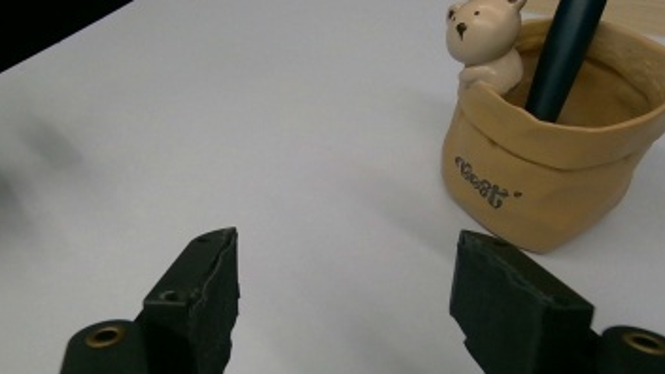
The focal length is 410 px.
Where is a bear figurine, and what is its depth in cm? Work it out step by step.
Location: (484, 23)
Opposite edges: (446, 47), (512, 47)
Span in the image = 512 - 446 = 66 px
Real span ≈ 2.4 cm
Distance = focal length × real span / span in the image = 410 × 2.4 / 66 = 14.9 cm
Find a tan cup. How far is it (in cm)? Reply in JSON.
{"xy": [535, 174], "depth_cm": 16.1}
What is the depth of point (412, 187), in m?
0.236
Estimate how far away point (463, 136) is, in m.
0.186
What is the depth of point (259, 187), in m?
0.262
